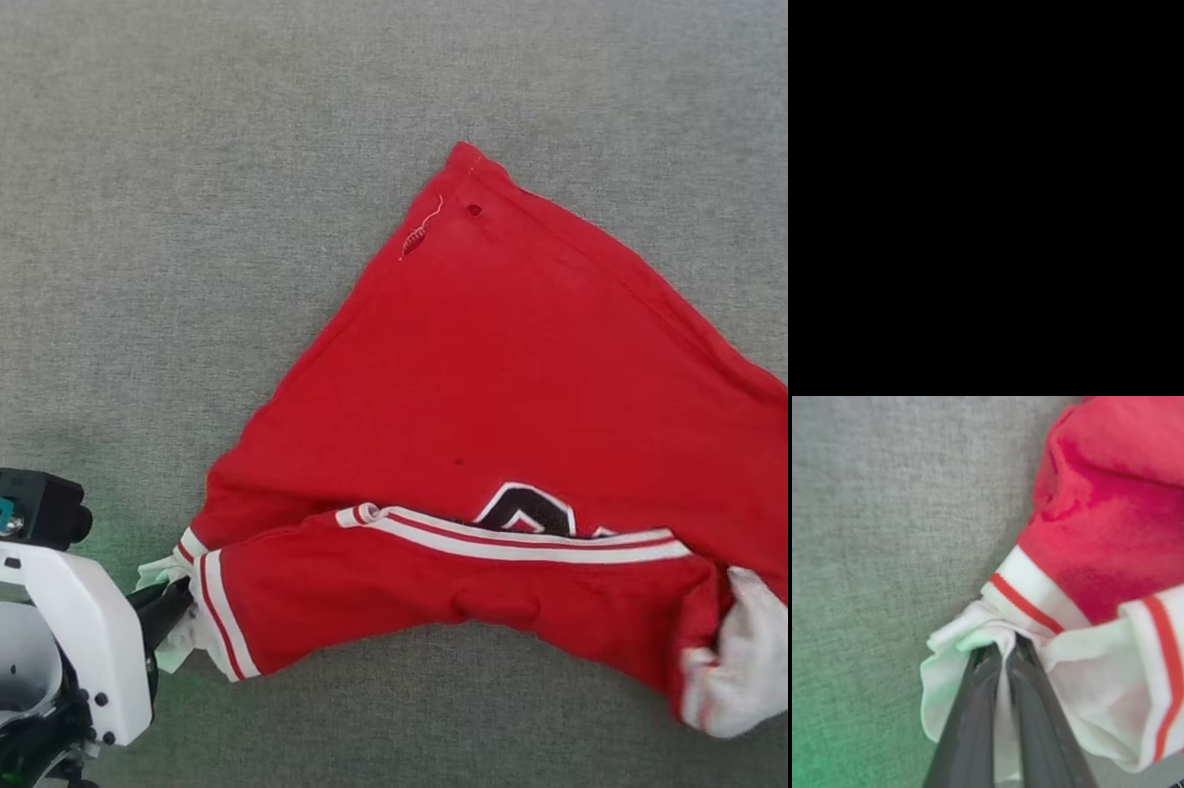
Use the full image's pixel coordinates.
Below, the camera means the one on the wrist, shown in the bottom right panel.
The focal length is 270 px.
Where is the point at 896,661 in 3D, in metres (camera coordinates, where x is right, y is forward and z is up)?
(-0.026, 0.081, -0.020)

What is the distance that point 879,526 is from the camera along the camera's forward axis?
75 millimetres

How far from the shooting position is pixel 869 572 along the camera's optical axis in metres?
0.076

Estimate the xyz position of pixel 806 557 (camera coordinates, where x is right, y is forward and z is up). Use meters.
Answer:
(-0.046, 0.072, 0.009)

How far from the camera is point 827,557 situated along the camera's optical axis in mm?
73

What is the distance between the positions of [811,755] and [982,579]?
2.71 inches

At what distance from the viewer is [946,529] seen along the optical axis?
80 mm

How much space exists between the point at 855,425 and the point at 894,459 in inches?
0.50

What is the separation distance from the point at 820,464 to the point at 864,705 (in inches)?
2.59

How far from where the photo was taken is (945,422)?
78 mm

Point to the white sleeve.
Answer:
(1089,679)

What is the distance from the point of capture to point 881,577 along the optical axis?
3.02 inches

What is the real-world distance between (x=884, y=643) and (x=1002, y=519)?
1.97 inches

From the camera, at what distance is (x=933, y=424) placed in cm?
7.7

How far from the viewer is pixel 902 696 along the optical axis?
8.3 cm
